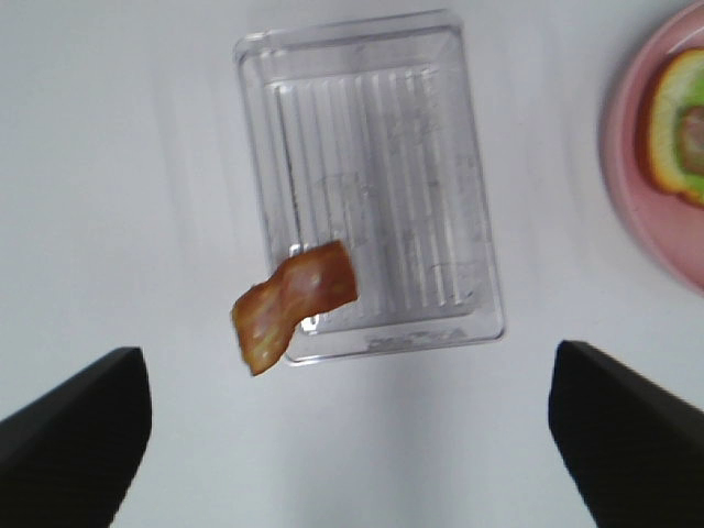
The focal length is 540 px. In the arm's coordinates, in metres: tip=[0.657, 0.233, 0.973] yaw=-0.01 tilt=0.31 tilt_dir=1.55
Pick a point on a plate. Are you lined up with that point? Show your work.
Plate: at (668, 226)
Spot straight below the gripper: (340, 268)
Gap right in the picture ≈ 0.211 m
Gap up in the picture ≈ 0.032 m
Picture right, in the arm's axes = (cos(yaw), sin(yaw)) = (cos(-0.01), sin(-0.01)) = (1.000, -0.010)
Picture up, in the arm's axes = (-sin(yaw), cos(yaw)) = (0.010, 1.000)
Move = gap right × picture right + gap up × picture up = 0.211 × (1.000, -0.010) + 0.032 × (0.010, 1.000) = (0.211, 0.030) m
Goal = tip + move = (0.657, 0.233) + (0.211, 0.030) = (0.868, 0.263) m
Distance to move = √(0.211² + 0.030²) = 0.213 m
Lined up (within 0.02 m)? 0.213 ≥ 0.02, so no
